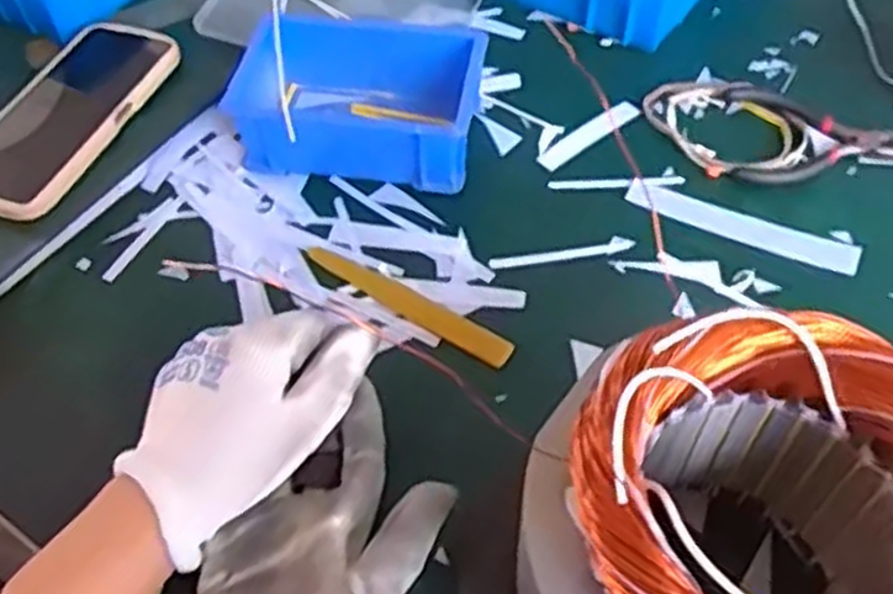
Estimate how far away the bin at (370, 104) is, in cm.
55.3
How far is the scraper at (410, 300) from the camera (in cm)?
48.7
